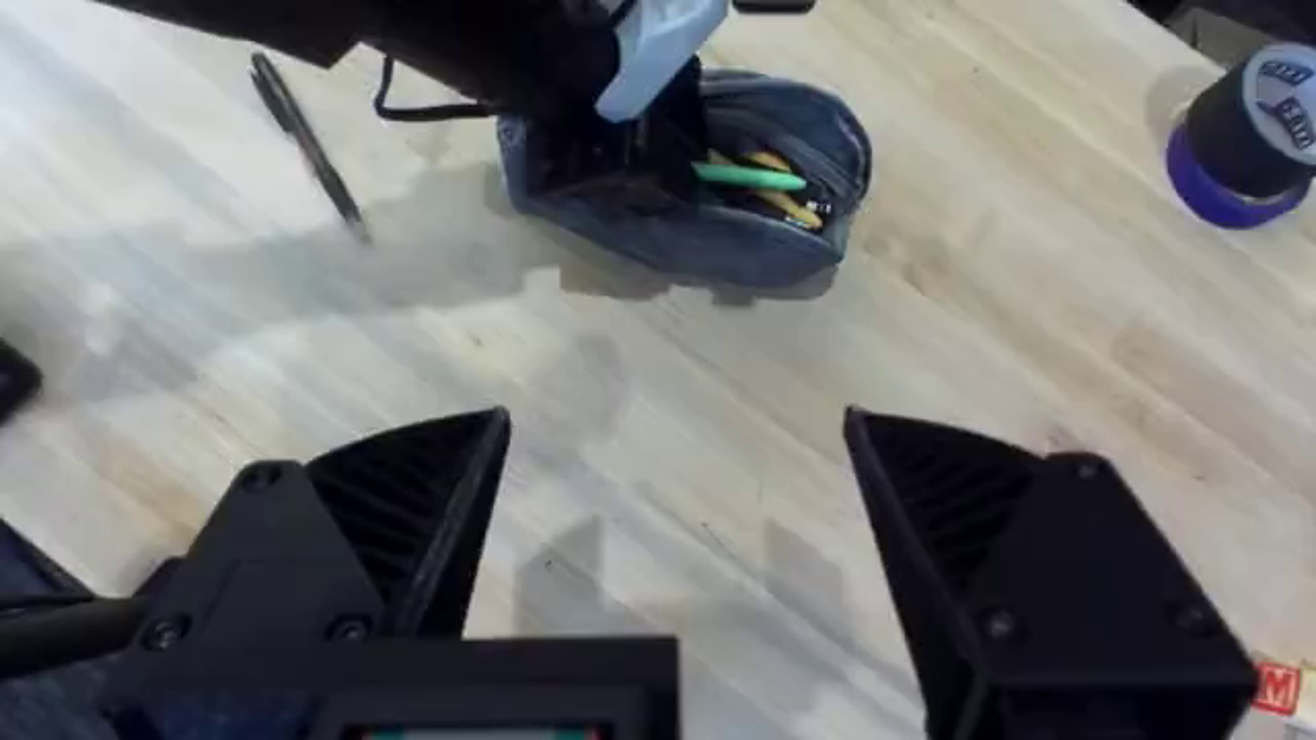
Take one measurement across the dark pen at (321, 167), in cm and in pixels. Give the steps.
Real size ≈ 14.6 cm
Edge pixels: (252, 57), (368, 242)
Size in pixels = √((368 - 252)² + (242 - 57)²) = 218 px
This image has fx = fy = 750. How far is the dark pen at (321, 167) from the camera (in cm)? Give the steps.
Depth = focal length · real size / size in pixels = 750 · 14.6 / 218 = 50.2 cm
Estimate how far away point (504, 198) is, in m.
0.499
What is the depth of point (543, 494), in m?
0.459
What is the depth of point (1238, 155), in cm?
51.5
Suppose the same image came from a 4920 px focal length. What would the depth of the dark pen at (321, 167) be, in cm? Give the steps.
Depth = focal length · real size / size in pixels = 4920 · 14.6 / 218 = 329.5 cm
